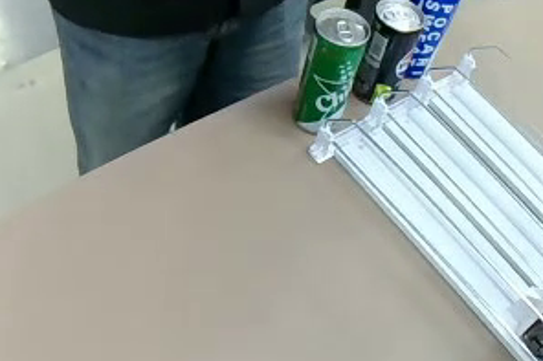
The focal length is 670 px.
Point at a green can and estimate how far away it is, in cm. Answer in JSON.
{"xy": [342, 30], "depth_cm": 58.7}
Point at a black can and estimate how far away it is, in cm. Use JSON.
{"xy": [398, 21], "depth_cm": 63.9}
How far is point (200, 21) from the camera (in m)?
0.69
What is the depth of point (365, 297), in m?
0.61
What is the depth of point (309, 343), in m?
0.58
